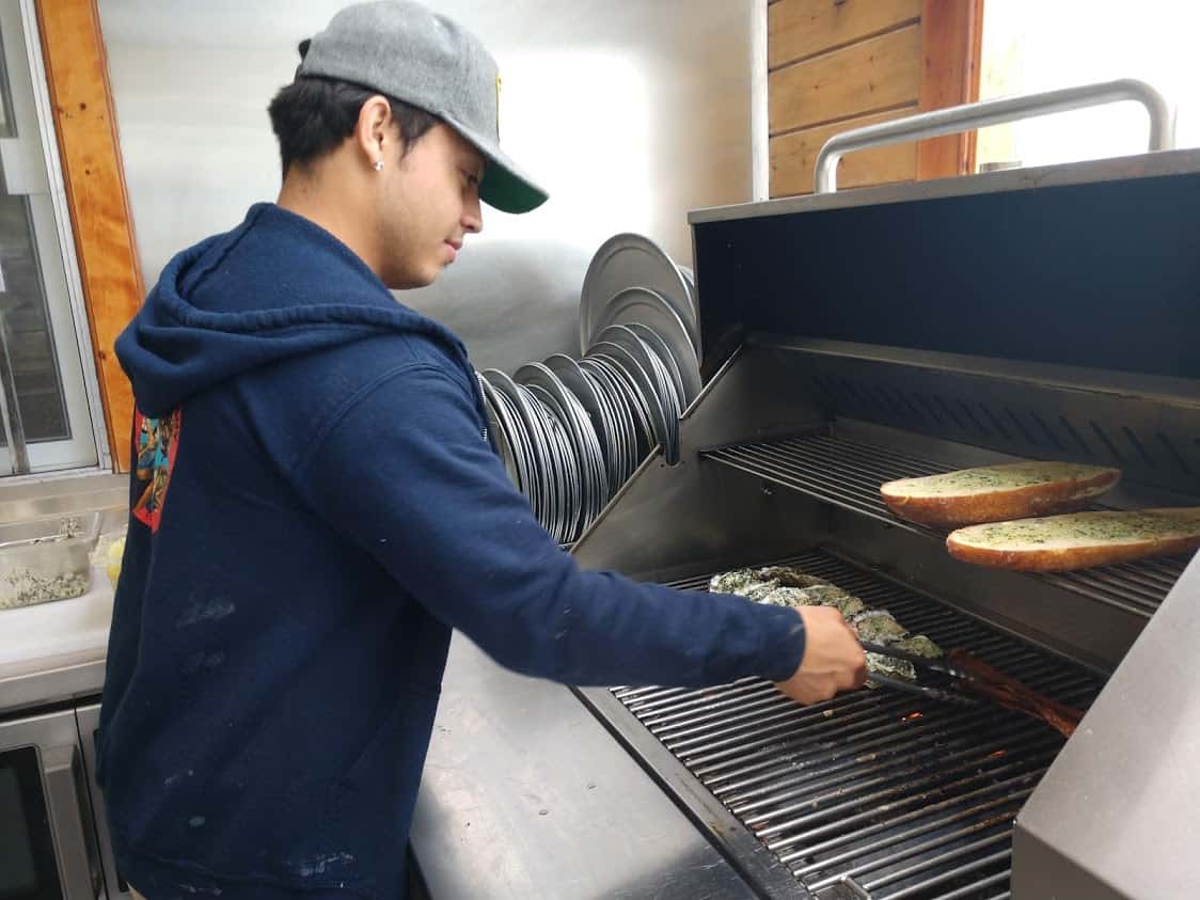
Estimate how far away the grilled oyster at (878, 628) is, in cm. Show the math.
Edge pixels: (850, 625), (904, 628)
Physical size ~ 7.1 cm
Apparent size = sqrt((904 - 850)**2 + (628 - 625)**2) = 54 px
Focal length ~ 880 px
Depth = focal length * physical size / apparent size = 880 * 7.1 / 54 = 115.7 cm
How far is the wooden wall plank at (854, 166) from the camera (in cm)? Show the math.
Edge pixels: (768, 165), (916, 144)
Physical size ~ 40.5 cm
Apparent size = sqrt((916 - 768)**2 + (165 - 144)**2) = 149 px
Depth = focal length * physical size / apparent size = 880 * 40.5 / 149 = 239.2 cm
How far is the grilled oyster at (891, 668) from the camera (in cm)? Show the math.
Edge pixels: (866, 665), (916, 674)
Physical size ~ 6.3 cm
Apparent size = sqrt((916 - 866)**2 + (674 - 665)**2) = 51 px
Depth = focal length * physical size / apparent size = 880 * 6.3 / 51 = 108.7 cm
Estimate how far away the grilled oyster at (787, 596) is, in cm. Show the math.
Edge pixels: (758, 599), (809, 605)
Physical size ~ 7.3 cm
Apparent size = sqrt((809 - 758)**2 + (605 - 599)**2) = 51 px
Depth = focal length * physical size / apparent size = 880 * 7.3 / 51 = 126.0 cm
